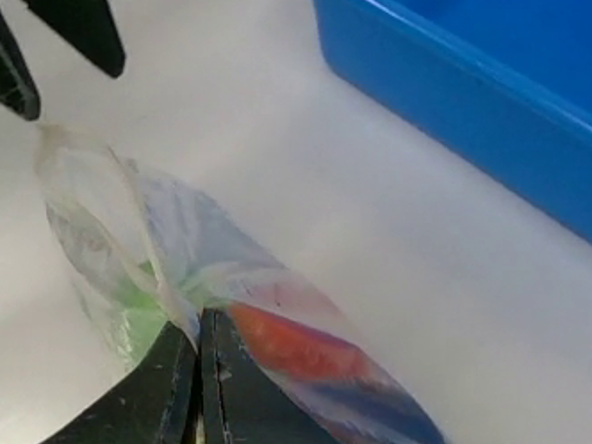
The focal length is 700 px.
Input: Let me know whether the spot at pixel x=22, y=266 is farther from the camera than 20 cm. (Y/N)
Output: Y
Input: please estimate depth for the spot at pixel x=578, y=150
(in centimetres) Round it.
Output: approx. 45 cm
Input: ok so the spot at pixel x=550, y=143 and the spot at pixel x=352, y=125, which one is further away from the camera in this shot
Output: the spot at pixel x=352, y=125
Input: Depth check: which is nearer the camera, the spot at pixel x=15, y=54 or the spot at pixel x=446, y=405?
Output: the spot at pixel x=15, y=54
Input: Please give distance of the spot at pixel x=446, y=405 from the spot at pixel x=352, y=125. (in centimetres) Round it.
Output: approx. 24 cm
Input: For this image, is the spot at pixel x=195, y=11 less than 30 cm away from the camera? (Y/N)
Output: N
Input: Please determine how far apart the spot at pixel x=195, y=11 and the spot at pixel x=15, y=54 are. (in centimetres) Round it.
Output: approx. 43 cm
